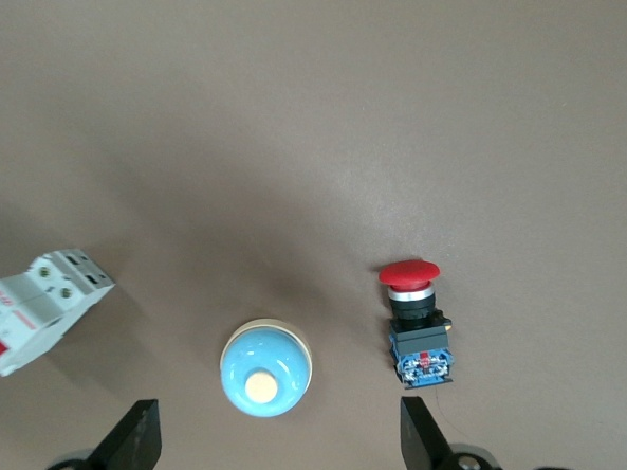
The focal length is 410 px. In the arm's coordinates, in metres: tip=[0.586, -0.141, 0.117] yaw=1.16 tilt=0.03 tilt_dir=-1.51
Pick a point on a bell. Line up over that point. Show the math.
Bell: at (266, 368)
Where the gripper would land: (294, 317)
Error right in the picture: about -0.016 m
Error up in the picture: about -0.022 m
Picture right, in the arm's axes = (cos(yaw), sin(yaw)) = (cos(1.16), sin(1.16)) = (0.399, 0.917)
Picture up, in the arm's axes = (-sin(yaw), cos(yaw)) = (-0.917, 0.399)
Move = error right * picture right + error up * picture up = -0.016 * (0.399, 0.917) + (-0.022) * (-0.917, 0.399) = (0.014, -0.023) m
Goal = tip + move = (0.586, -0.141) + (0.014, -0.023) = (0.600, -0.164) m
Length of the move = sqrt(0.014^2 + (-0.023)^2) = 0.027 m
Already lined up (within 0.02 m)? 0.027 >= 0.02, so no
